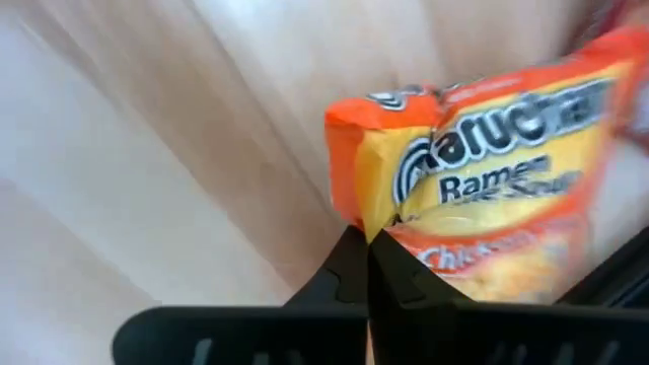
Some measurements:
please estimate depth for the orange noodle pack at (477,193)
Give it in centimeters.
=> 11.6 cm
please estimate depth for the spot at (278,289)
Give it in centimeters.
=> 13.7 cm
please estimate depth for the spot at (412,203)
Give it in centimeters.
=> 10.8 cm
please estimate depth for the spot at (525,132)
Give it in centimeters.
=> 11.3 cm
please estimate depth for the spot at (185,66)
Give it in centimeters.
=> 9.8 cm
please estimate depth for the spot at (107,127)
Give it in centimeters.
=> 9.7 cm
